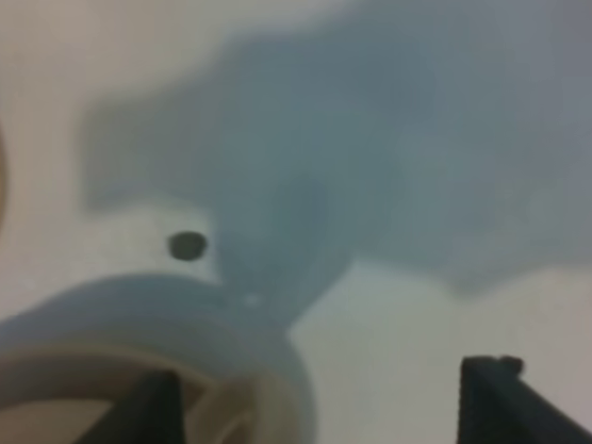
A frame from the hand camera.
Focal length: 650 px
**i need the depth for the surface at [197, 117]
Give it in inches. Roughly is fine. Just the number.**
6

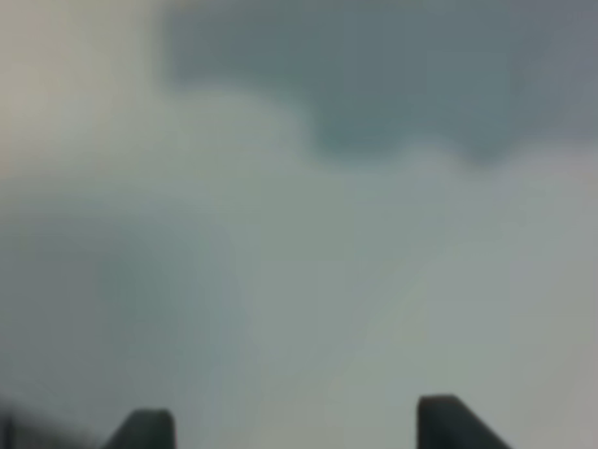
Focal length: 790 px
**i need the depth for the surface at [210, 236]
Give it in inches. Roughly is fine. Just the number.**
9

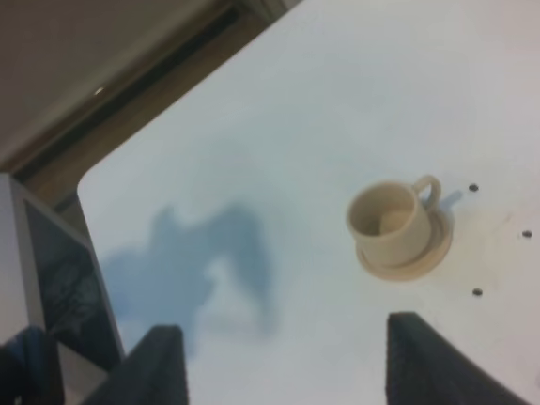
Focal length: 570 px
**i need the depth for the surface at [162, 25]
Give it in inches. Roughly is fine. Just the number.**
95

